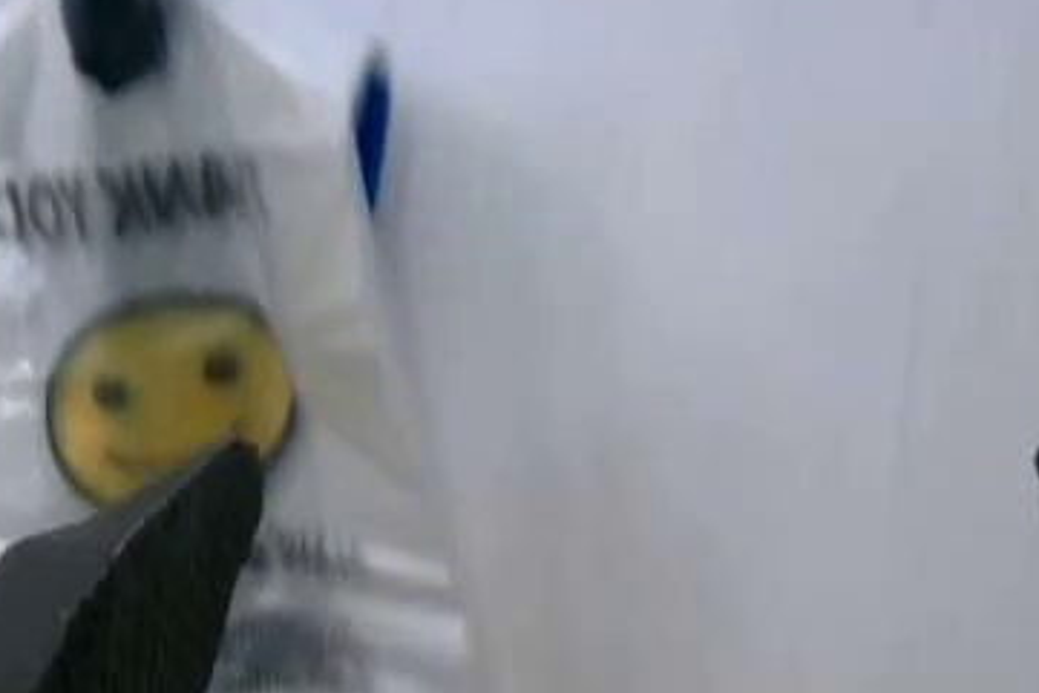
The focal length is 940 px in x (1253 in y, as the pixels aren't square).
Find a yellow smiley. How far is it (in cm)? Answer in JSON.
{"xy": [171, 378], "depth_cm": 47.2}
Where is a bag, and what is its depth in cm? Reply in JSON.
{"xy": [128, 283], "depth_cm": 45.8}
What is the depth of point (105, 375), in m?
0.465
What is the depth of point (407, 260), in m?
0.482
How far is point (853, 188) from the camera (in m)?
0.478
